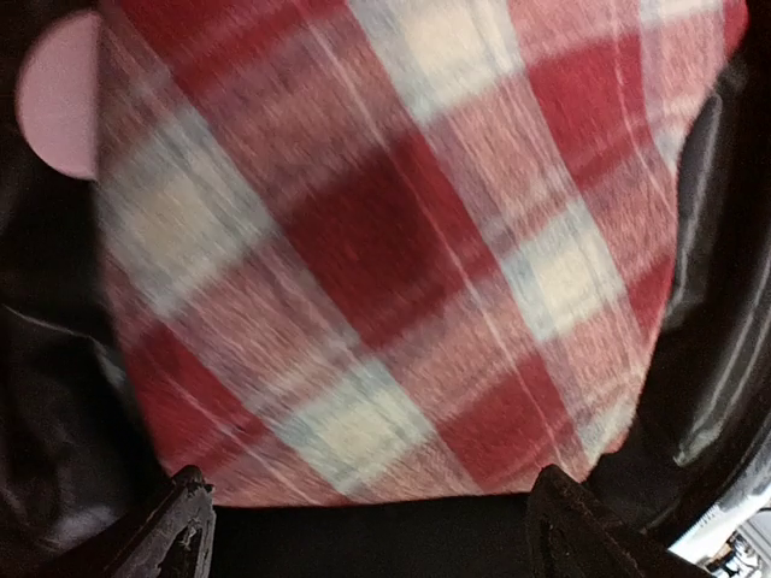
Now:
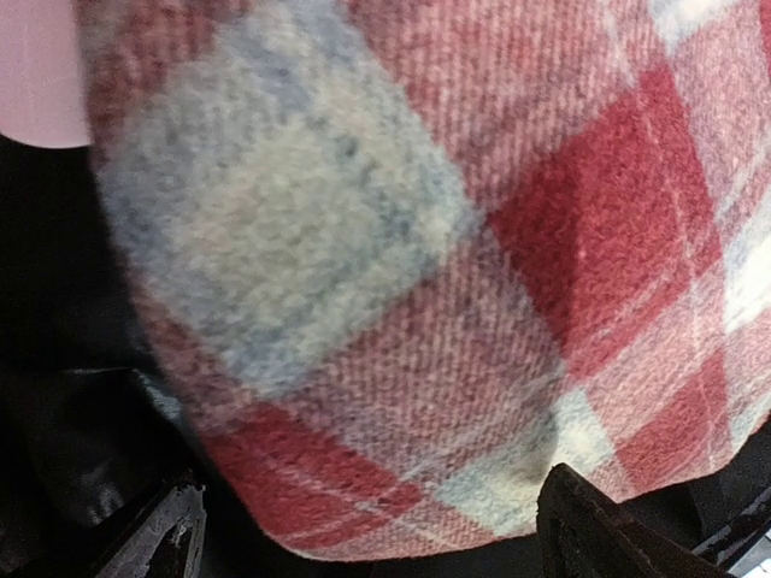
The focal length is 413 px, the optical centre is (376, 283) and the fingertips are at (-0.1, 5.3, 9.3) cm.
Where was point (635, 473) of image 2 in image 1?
[467, 460]
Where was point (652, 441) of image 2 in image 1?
[477, 429]
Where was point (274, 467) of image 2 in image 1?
[162, 378]
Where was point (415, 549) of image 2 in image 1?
[272, 491]
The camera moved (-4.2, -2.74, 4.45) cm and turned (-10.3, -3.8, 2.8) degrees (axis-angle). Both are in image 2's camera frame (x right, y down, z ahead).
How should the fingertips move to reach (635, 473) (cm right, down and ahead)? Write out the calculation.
In image 1: (467, 460)
Lens distortion: too large to triangulate
Depth ≈ 10.8 cm
Right of the camera ≈ 8.6 cm
Down from the camera ≈ 6.3 cm
Offset = (right, down, depth) - fingertips = (8.6, 6.3, 10.8) - (-0.1, 5.3, 9.3) = (8.7, 1.0, 1.5) cm
Between the fingers? no
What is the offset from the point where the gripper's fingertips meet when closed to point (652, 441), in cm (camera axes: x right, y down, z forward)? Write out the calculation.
In image 1: (477, 429)
Lens distortion: too large to triangulate
Depth ≈ 10.2 cm
Right of the camera ≈ 8.6 cm
Down from the camera ≈ 4.9 cm
Offset = (right, down, depth) - fingertips = (8.6, 4.9, 10.2) - (-0.1, 5.3, 9.3) = (8.7, -0.4, 0.9) cm
Between the fingers? no
